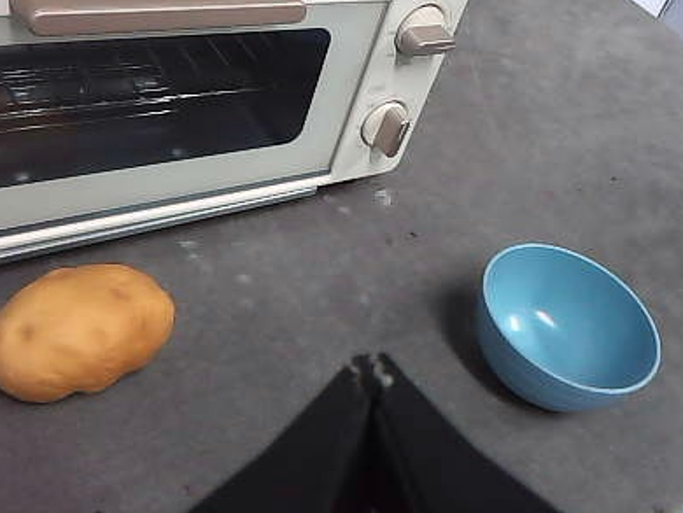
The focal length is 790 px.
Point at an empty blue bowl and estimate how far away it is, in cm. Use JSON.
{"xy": [568, 326], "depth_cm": 55.0}
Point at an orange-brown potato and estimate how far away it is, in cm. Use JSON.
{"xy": [79, 330], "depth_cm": 39.0}
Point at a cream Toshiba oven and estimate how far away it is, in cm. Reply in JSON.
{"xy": [114, 62], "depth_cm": 40.2}
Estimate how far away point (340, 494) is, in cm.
9.2
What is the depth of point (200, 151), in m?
0.48
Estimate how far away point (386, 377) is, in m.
0.12
